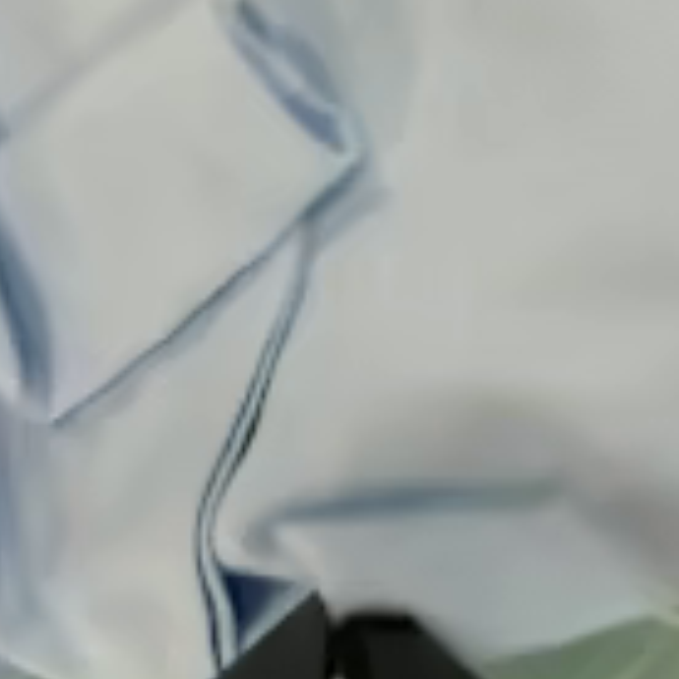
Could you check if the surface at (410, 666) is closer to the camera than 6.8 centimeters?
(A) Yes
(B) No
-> B
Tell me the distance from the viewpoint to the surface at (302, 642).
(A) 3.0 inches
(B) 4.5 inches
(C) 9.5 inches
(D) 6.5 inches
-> D
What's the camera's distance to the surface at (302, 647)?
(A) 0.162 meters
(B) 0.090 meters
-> A
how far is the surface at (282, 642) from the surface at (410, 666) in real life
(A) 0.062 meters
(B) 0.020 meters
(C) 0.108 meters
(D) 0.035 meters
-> B
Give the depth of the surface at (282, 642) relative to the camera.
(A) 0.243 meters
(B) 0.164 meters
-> B
